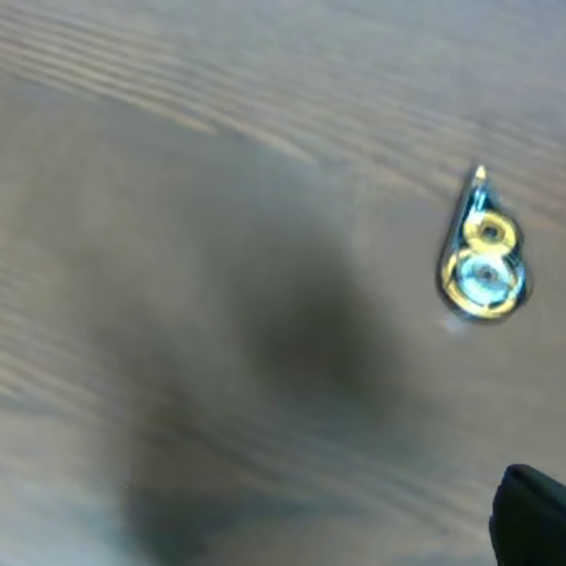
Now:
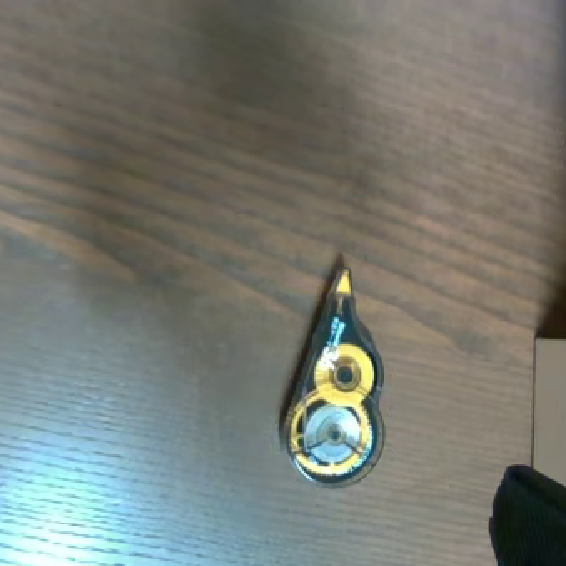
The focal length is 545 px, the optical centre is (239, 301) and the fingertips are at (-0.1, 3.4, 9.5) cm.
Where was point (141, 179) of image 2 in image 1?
[319, 106]
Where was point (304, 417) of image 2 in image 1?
[458, 265]
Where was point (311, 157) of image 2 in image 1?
[444, 106]
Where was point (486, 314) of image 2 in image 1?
out of view
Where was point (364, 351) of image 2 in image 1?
[506, 217]
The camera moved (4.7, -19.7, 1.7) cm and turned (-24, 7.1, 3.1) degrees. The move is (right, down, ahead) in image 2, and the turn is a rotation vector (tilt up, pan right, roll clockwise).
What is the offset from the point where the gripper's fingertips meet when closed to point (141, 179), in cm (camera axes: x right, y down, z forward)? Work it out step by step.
Match in image 1: (319, 106)
Lens distortion: small
Without the rotation = (319, 106) rotated by (24, -7.1, -3.1) degrees = (242, -219)
Disparity in y = -219 - 179 = -398 px
Pixels from centre = -219 - 301 = -520 px
Depth = (focal length * move down - pixels from centre * move ahead) / disparity = (545 * (-19.7) - (-520) * 1.7) / (-398) = (-10736.5 - (-884)) / (-398) = -9852.5 / (-398) = 24.8 cm
Right of the camera = (x - centre x) * depth / focal length = (141 - 239) * 24.8 / 545 = -4.5 cm
Down from the camera = (y - centre y) * depth / focal length = (179 - 301) * 24.8 / 545 = -5.6 cm
From the fingertips = (right, down, depth) - fingertips = (-4.5, -5.6, 24.8) - (-0.1, 3.4, 9.5) = (-4.4, -9.0, 15.3) cm
If I closed now, would that point be between the fingertips? no
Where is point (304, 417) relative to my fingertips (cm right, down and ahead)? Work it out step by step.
Match in image 1: (458, 265)
Lens distortion: small
Without the rotation = (458, 265) rotated by (24, -7.1, -3.1) degrees = (396, 9)
Disparity in y = 9 - 417 = -408 px
Pixels from centre = 9 - 301 = -292 px
Depth = (focal length * move down - pixels from centre * move ahead) / disparity = (545 * (-19.7) - (-292) * 1.7) / (-408) = (-10736.5 - (-496.4)) / (-408) = -10240.1 / (-408) = 25.1 cm
Right of the camera = (x - centre x) * depth / focal length = (304 - 239) * 25.1 / 545 = 3.0 cm
Down from the camera = (y - centre y) * depth / focal length = (417 - 301) * 25.1 / 545 = 5.3 cm
From the fingertips = (right, down, depth) - fingertips = (3.0, 5.3, 25.1) - (-0.1, 3.4, 9.5) = (3.1, 1.9, 15.6) cm
If I closed now, would that point be between the fingertips? no
